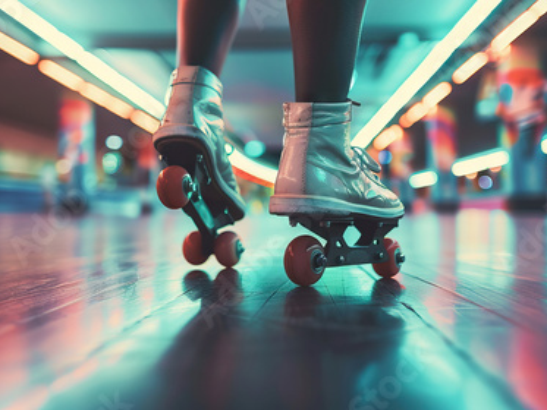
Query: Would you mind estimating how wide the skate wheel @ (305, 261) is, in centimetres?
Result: 6 cm
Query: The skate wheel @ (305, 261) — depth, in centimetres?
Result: 60 cm
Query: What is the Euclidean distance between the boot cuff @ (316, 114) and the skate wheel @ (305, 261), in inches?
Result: 7 in
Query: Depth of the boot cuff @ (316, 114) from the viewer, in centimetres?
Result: 62 cm
